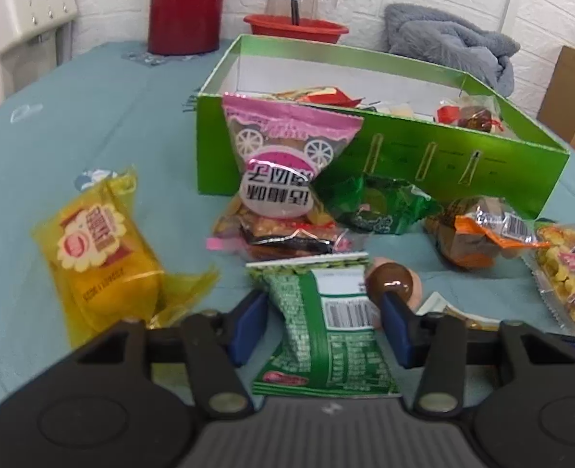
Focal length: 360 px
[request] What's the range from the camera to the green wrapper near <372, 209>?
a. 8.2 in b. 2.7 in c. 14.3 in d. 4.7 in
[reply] a. 8.2 in
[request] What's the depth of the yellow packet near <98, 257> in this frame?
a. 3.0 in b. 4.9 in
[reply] b. 4.9 in
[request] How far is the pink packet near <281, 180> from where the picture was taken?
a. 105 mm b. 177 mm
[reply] b. 177 mm
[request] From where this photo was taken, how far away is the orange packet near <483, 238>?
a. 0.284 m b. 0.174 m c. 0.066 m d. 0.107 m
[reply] b. 0.174 m
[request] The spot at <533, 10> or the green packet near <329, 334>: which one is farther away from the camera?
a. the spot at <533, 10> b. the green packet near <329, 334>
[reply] a. the spot at <533, 10>
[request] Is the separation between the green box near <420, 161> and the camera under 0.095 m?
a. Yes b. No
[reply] b. No
